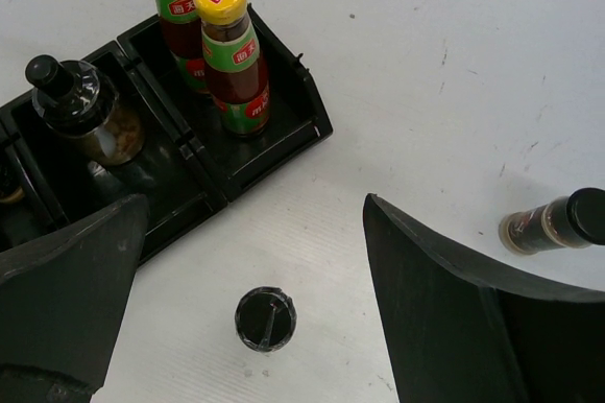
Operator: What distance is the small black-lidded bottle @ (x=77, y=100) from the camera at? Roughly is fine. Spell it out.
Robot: three hundred sixteen millimetres
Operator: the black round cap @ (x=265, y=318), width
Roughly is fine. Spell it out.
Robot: forty millimetres
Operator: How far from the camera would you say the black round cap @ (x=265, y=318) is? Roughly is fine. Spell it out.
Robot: two hundred sixty-nine millimetres
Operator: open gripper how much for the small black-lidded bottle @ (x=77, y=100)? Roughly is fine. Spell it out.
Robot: sixty-one millimetres
